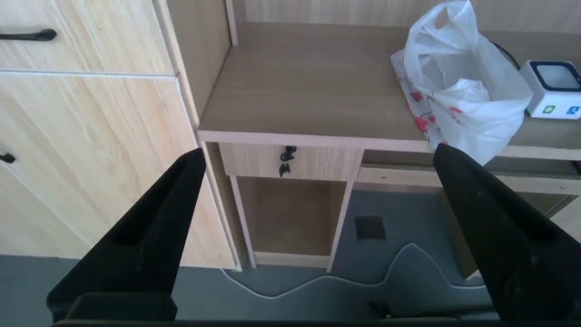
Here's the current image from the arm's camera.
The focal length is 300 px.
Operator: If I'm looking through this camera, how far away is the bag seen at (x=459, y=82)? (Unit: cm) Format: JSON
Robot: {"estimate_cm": 45.6}
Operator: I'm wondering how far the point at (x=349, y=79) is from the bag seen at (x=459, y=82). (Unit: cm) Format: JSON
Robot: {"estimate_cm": 23.0}
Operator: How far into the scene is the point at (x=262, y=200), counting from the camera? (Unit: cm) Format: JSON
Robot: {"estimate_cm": 104.1}
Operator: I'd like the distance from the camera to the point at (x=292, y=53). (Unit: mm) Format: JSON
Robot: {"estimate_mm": 695}
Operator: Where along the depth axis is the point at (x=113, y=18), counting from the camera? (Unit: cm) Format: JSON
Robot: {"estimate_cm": 39.0}
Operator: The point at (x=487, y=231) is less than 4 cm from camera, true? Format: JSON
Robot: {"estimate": false}
